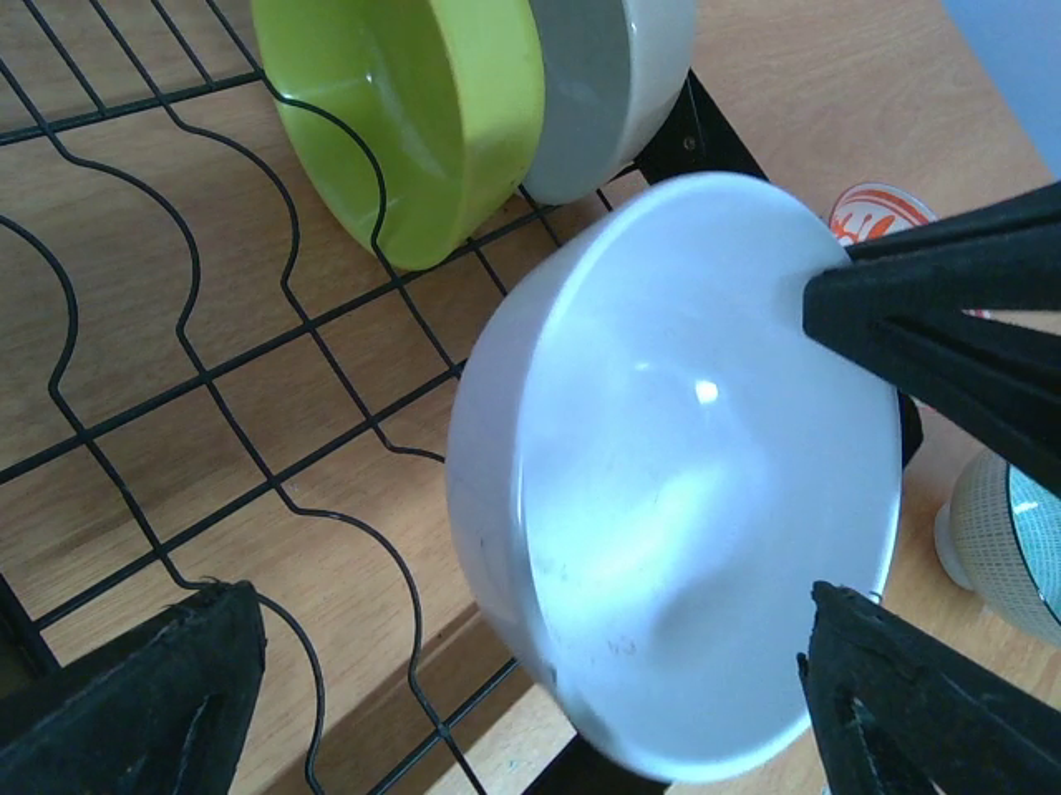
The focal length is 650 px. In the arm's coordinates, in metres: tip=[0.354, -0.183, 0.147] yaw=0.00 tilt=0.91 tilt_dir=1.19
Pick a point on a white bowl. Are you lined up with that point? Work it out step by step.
White bowl: pixel (668, 462)
Going straight down, the gripper lands at: (528, 622)
Gap right in the picture ≈ 0.059 m
Gap up in the picture ≈ 0.041 m
Picture right, in the arm's axes = (cos(yaw), sin(yaw)) = (cos(0.00), sin(0.00)) = (1.000, 0.000)
Picture up, in the arm's axes = (-sin(yaw), cos(yaw)) = (0.000, 1.000)
Move = gap right × picture right + gap up × picture up = 0.059 × (1.000, 0.000) + 0.041 × (0.000, 1.000) = (0.059, 0.041) m
Goal = tip + move = (0.354, -0.183) + (0.059, 0.041) = (0.413, -0.142) m
Distance to move = √(0.059² + 0.041²) = 0.072 m
Lined up (within 0.02 m)? 0.072 ≥ 0.02, so no
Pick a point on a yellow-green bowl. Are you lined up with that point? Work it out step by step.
Yellow-green bowl: pixel (466, 100)
Going straight down, the gripper lands at: (528, 622)
Gap right in the picture ≈ -0.006 m
Gap up in the picture ≈ 0.122 m
Picture right, in the arm's axes = (cos(yaw), sin(yaw)) = (cos(0.00), sin(0.00)) = (1.000, 0.000)
Picture up, in the arm's axes = (-sin(yaw), cos(yaw)) = (0.000, 1.000)
Move = gap right × picture right + gap up × picture up = -0.006 × (1.000, 0.000) + 0.122 × (0.000, 1.000) = (-0.006, 0.122) m
Goal = tip + move = (0.354, -0.183) + (-0.006, 0.122) = (0.348, -0.061) m
Distance to move = √((-0.006)² + 0.122²) = 0.122 m
Lined up (within 0.02 m)? 0.122 ≥ 0.02, so no
